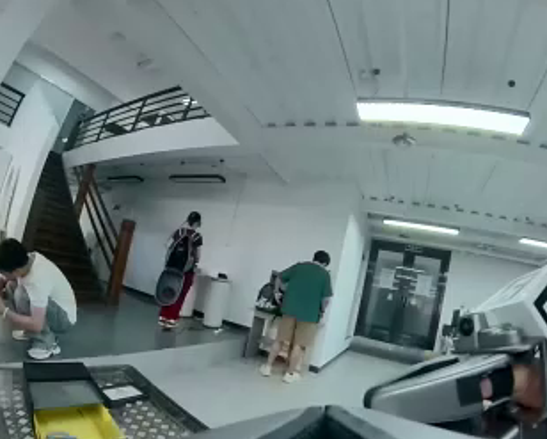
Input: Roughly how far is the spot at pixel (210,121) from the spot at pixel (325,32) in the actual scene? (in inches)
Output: 87.3in.
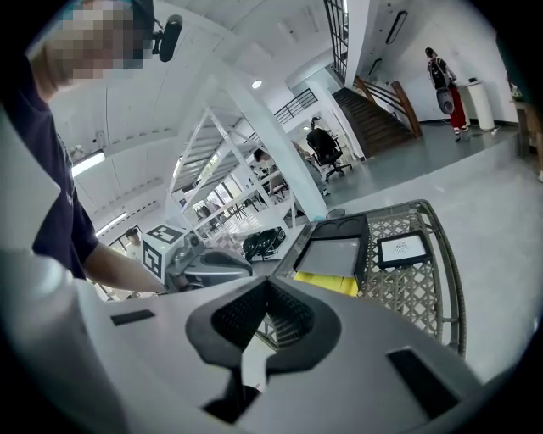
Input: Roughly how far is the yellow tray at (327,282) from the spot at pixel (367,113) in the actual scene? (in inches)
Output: 152.1in.
